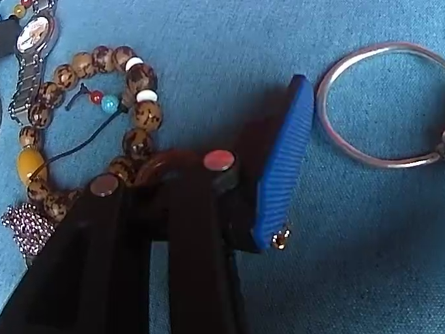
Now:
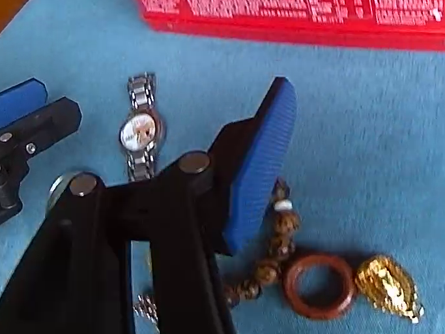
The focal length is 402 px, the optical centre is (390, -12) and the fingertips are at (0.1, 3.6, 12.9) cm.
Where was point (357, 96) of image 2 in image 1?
out of view
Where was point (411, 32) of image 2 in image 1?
out of view
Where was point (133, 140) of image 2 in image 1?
[27, 43]
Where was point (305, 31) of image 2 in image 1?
out of view
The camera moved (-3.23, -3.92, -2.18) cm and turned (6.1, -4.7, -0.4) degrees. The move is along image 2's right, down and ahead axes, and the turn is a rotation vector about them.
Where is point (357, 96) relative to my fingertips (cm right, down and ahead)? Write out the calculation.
Same point in image 1: out of view, so can't triangulate
Depth ≈ 19.6 cm
Right of the camera ≈ -1.7 cm
Down from the camera ≈ 5.4 cm
Offset = (right, down, depth) − fingertips = (-1.7, 5.4, 19.6) − (0.1, 3.6, 12.9) = (-1.8, 1.8, 6.7) cm
Between the fingers? no
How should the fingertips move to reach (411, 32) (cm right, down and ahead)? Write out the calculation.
Same point in image 1: out of view, so can't triangulate
Depth ≈ 20.8 cm
Right of the camera = (x − centre x) × depth / focal length = (411 − 390) × 20.8 / 402 = 1.1 cm
Down from the camera = (y − centre y) × depth / focal length = (32 − (-12)) × 20.8 / 402 = 2.3 cm
Offset = (right, down, depth) − fingertips = (1.1, 2.3, 20.8) − (0.1, 3.6, 12.9) = (1.0, -1.3, 7.9) cm
Between the fingers? no
